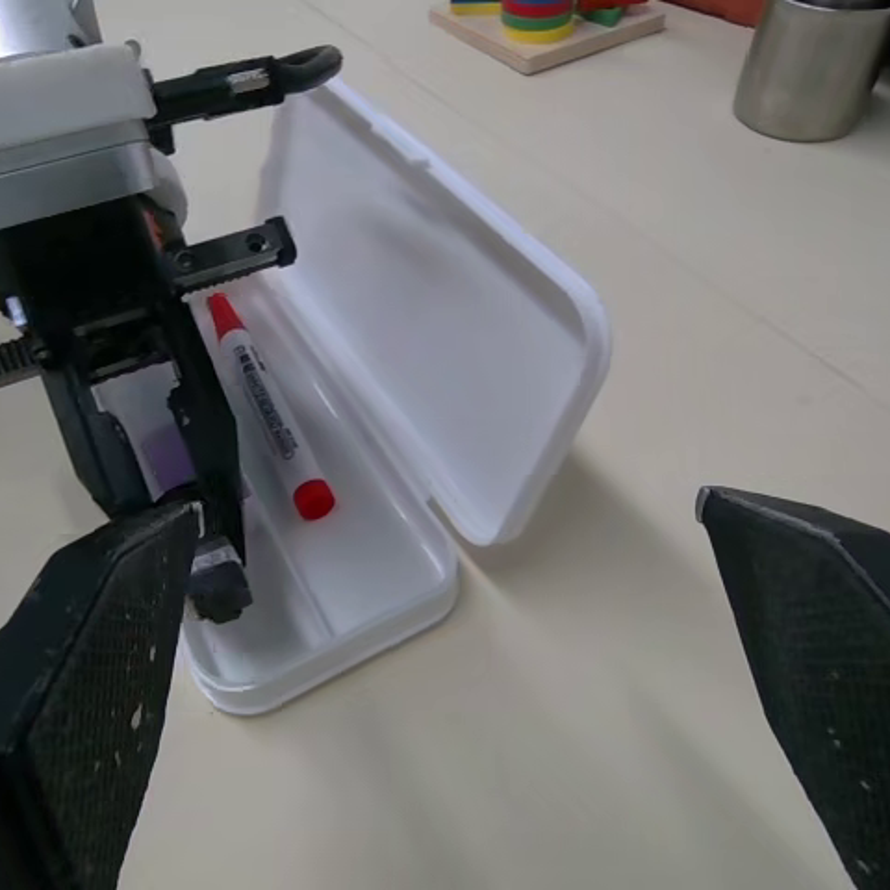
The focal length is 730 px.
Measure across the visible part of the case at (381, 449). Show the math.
True size ~ 15.4 cm
Opposite edges: (313, 686), (460, 178)
Size in pixels = sqrt((460 - 313)**2 + (686 - 178)**2) = 529 px
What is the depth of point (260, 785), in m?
0.20
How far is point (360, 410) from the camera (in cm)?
28.1
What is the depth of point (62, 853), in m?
0.06
